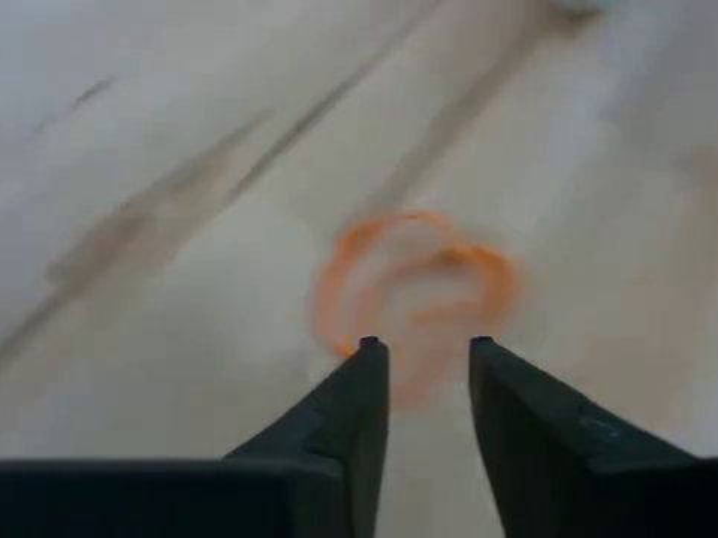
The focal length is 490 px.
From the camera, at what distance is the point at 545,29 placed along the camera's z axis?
0.225 m

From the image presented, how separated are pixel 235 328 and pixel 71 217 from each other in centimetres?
6.0

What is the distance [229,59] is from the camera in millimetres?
179

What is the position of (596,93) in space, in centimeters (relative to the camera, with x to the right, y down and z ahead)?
(11.3, -8.3, 22.3)

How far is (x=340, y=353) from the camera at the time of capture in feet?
0.534

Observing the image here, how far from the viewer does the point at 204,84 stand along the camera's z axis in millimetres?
174

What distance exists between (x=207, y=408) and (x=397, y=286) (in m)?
0.074

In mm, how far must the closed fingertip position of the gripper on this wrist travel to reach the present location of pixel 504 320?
83

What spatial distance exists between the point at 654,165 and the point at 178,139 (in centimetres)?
20.9

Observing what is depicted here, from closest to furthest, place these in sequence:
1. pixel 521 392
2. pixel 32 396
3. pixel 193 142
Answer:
1. pixel 521 392
2. pixel 32 396
3. pixel 193 142

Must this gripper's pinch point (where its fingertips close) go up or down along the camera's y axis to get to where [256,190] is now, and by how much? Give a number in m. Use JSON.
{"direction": "up", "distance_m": 0.047}

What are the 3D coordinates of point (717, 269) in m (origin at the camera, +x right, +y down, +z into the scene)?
(0.168, 0.000, 0.216)

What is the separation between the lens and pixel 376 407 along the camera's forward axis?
0.256ft

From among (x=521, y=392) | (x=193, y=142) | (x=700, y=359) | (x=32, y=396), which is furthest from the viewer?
(x=700, y=359)

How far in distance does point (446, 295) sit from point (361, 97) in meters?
0.083

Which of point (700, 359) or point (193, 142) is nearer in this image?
point (193, 142)

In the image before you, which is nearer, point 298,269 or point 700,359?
point 298,269

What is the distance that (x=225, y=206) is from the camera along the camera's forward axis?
16.5cm

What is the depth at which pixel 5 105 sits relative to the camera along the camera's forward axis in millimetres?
156

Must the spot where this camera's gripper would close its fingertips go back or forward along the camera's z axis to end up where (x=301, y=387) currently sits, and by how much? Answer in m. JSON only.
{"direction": "forward", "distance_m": 0.048}

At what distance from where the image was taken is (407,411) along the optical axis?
163mm

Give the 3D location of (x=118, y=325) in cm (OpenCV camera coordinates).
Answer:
(-7.2, 1.7, 14.8)

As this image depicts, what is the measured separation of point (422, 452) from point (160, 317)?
0.312ft

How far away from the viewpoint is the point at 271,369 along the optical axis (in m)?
0.156

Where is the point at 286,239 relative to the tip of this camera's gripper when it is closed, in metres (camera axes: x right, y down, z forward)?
(-0.041, -0.030, 0.059)

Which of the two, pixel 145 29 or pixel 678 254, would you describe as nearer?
pixel 145 29

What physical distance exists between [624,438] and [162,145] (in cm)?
15.8
